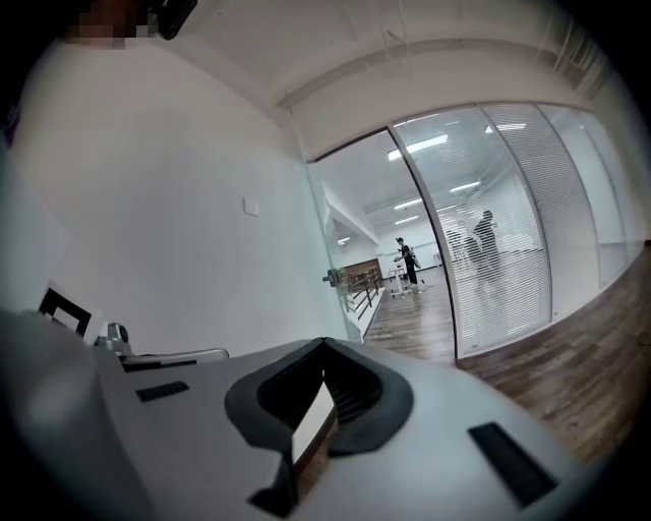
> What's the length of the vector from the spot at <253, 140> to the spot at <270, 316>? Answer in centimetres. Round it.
Somewhere around 110 centimetres.
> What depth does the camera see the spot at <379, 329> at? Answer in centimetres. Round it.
Around 217 centimetres.
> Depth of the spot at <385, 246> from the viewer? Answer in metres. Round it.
Estimated at 4.97 metres.
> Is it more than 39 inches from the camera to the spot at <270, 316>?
no
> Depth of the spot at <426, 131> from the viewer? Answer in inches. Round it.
42 inches or so.
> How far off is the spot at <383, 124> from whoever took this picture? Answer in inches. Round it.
I'd estimate 48 inches.
